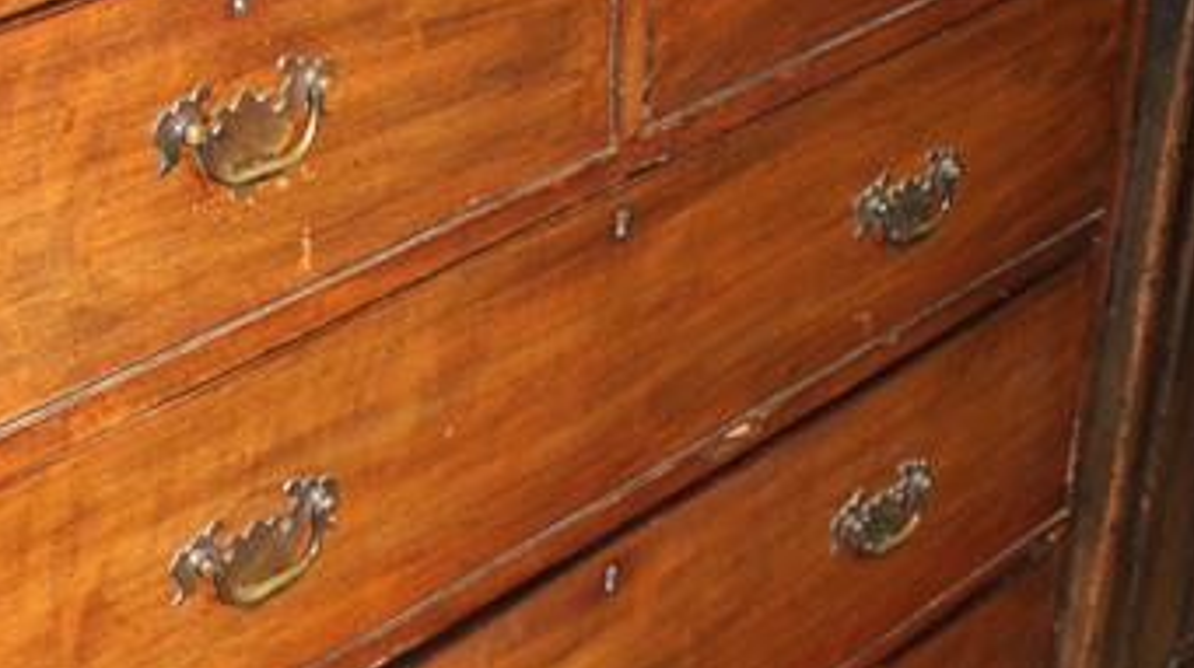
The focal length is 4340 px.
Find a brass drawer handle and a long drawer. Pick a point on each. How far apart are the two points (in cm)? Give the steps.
Brass drawer handle: at (246, 127), depth ≈ 236.6 cm
Long drawer: at (421, 442), depth ≈ 259.7 cm
Offset in the image plane ≈ 19.1 cm
Depth offset = 259.7 − 236.6 = 23.1 cm
Straight-line distance = √(offset in the image plane² + depth offset²) = √(19.1² + 23.1²) = 30.0 cm
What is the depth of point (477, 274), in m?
2.573
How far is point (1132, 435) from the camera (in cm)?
325.7
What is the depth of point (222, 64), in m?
2.342
